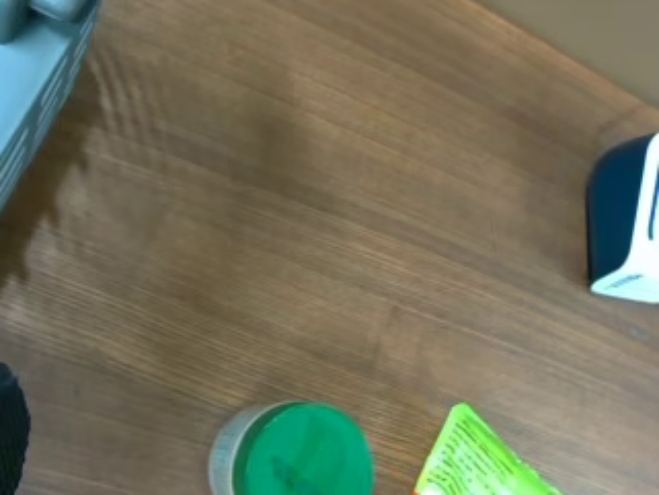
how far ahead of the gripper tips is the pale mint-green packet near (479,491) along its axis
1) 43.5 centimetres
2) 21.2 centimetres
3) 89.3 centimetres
2
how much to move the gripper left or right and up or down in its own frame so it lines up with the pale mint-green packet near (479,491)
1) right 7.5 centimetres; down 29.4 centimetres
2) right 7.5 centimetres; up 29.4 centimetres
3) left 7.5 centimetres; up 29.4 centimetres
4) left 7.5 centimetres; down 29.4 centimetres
1
